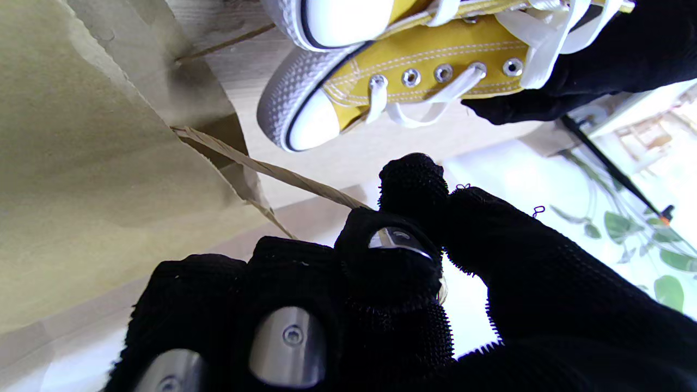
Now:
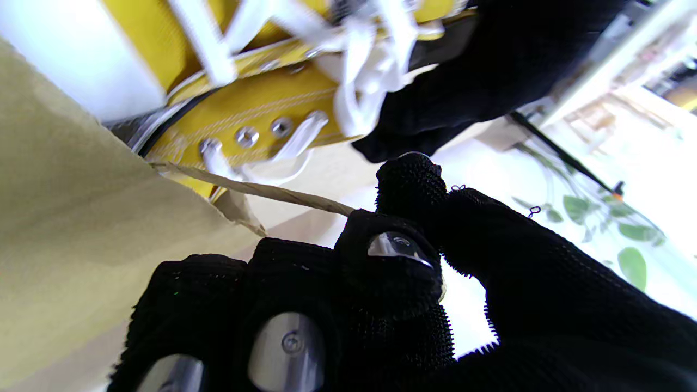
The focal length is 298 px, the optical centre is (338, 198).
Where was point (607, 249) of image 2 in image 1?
[644, 274]
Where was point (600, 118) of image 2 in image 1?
[655, 137]
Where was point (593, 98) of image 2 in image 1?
[651, 114]
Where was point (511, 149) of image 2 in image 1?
[556, 155]
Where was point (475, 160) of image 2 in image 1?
[516, 162]
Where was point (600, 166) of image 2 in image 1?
[649, 186]
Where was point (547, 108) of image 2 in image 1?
[598, 118]
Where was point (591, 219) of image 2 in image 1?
[631, 240]
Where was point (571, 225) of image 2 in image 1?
[609, 243]
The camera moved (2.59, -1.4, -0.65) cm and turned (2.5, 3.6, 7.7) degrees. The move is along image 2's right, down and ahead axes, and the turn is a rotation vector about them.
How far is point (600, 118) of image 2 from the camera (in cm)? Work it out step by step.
In image 1: (655, 137)
Lens distortion: small
With the camera's turn undone = (655, 137) rotated by (-2.5, -3.6, -7.7) degrees = (605, 116)
Shift in x = 605 − 600 = 5 px, too small to triangulate
Depth ≈ 119.8 cm
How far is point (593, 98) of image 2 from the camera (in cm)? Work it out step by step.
In image 1: (651, 114)
Lens distortion: too large to triangulate
Depth ≈ 118.6 cm
